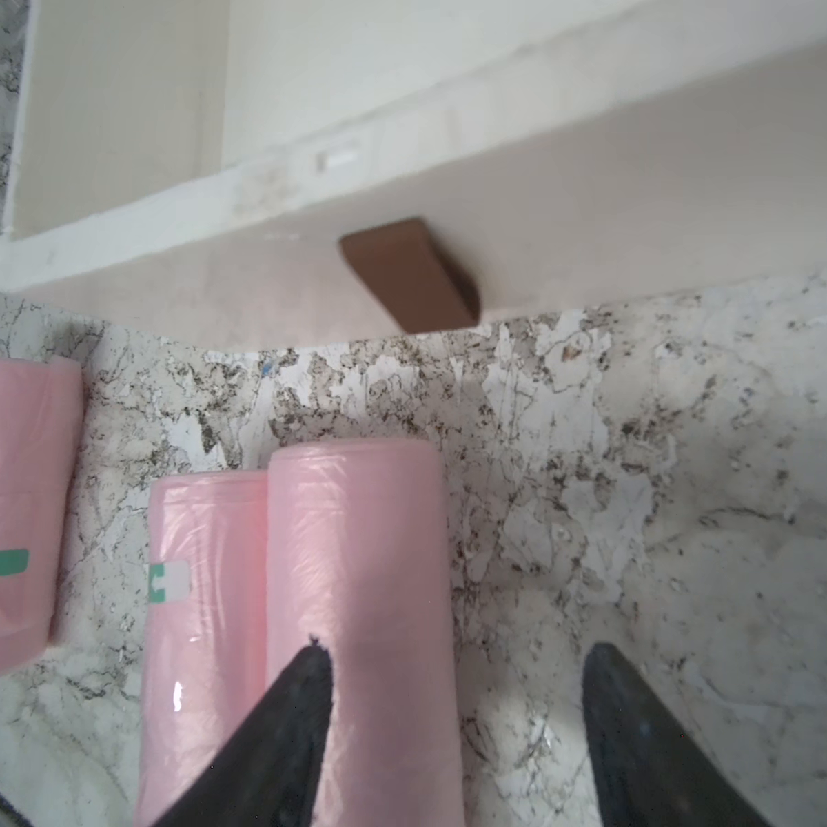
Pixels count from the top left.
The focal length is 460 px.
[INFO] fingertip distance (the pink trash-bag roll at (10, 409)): 0.225 m.
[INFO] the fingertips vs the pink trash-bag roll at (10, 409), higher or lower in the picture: Lower.
